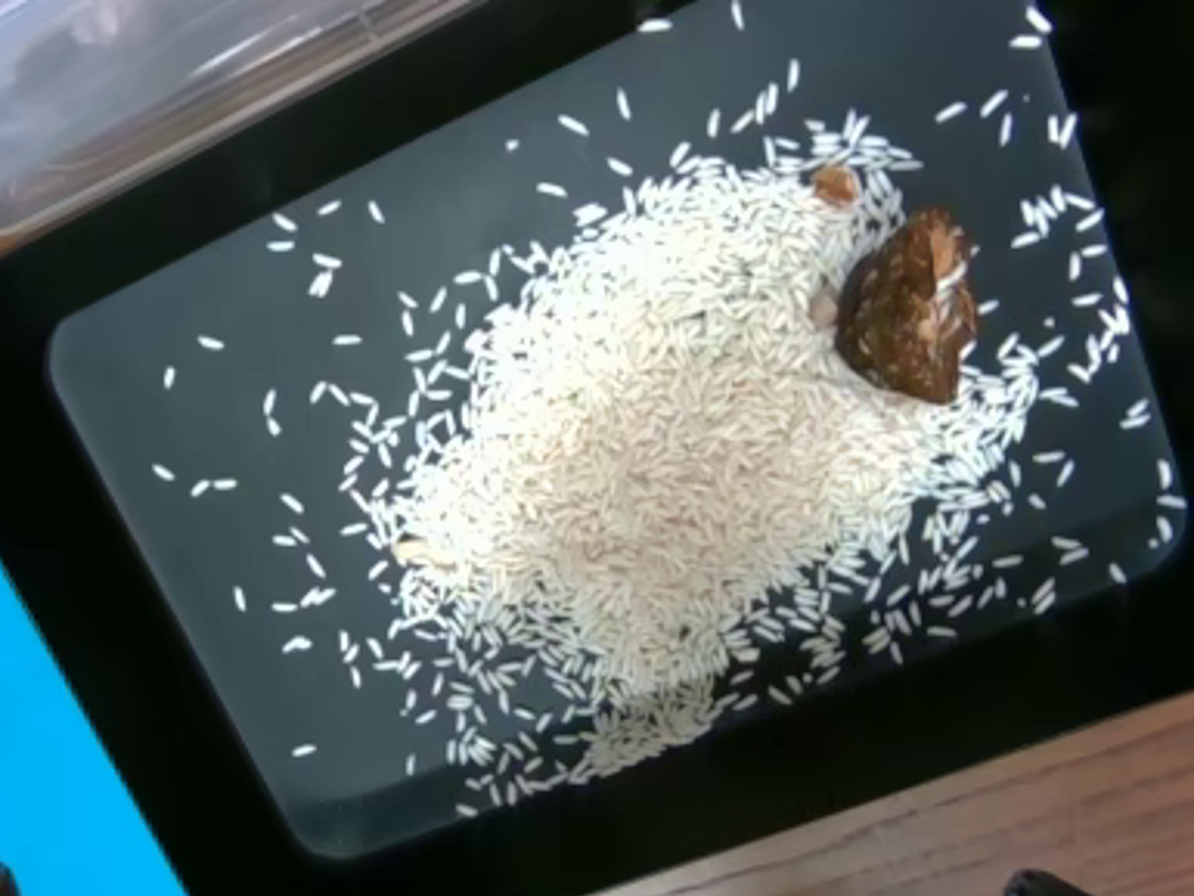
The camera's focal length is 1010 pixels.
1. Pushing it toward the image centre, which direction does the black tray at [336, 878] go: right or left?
Right
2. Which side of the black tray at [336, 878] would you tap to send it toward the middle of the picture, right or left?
Left
